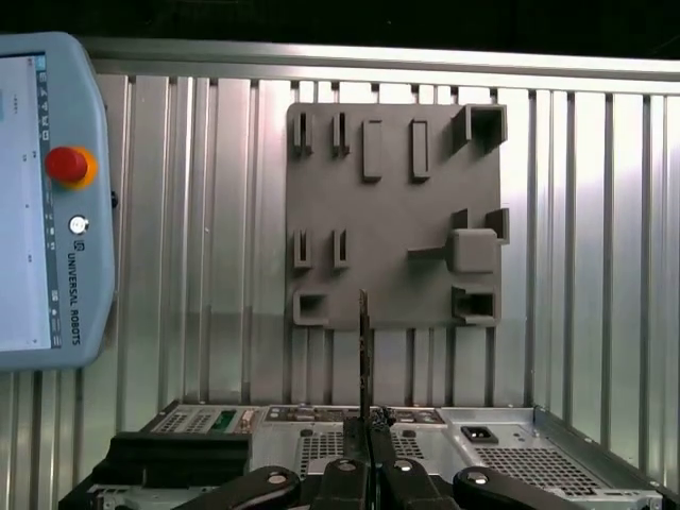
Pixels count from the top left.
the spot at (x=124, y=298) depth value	40 centimeters
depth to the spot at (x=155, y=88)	40 centimeters
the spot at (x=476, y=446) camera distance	35 centimeters
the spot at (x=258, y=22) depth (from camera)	120 centimeters
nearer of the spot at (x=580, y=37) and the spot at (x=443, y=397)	the spot at (x=443, y=397)
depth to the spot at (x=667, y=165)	42 centimeters
